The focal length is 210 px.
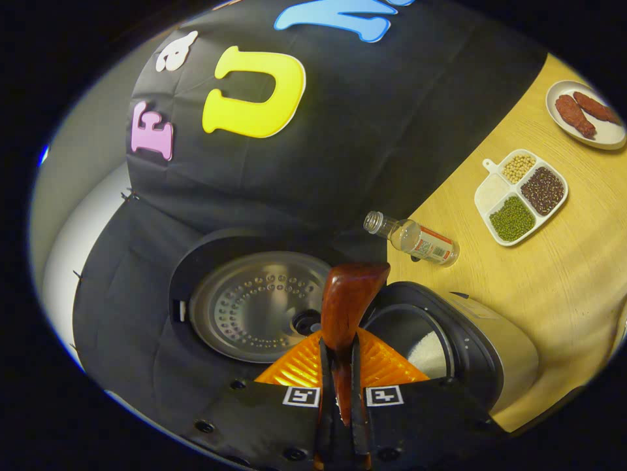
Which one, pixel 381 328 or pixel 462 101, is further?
pixel 462 101

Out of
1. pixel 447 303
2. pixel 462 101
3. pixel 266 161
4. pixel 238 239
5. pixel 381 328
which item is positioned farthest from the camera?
pixel 266 161

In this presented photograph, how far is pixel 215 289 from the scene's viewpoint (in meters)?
0.21

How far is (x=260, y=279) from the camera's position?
0.22 m

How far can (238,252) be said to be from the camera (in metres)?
0.20

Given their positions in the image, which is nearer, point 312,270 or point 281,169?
point 312,270

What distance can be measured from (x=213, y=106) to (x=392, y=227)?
0.63 metres

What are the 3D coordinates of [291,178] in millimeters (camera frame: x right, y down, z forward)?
(-68, -191, 600)

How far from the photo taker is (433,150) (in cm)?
42.8

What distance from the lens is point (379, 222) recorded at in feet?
1.04

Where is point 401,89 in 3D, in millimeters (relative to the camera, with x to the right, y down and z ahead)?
(181, -377, 333)

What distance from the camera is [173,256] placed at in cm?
68.8

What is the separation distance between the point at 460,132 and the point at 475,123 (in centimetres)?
5.1

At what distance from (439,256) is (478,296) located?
111 millimetres

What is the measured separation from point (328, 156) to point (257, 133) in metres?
0.22

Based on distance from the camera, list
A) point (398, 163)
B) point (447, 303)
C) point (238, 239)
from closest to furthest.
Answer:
point (447, 303) → point (238, 239) → point (398, 163)

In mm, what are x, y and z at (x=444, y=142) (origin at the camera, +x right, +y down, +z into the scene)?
(312, -267, 395)

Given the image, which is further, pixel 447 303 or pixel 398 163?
pixel 398 163

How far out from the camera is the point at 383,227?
0.32 m

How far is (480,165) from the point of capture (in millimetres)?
328

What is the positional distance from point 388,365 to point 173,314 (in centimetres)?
23.9

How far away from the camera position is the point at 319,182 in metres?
0.60

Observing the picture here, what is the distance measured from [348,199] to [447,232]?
0.32 metres
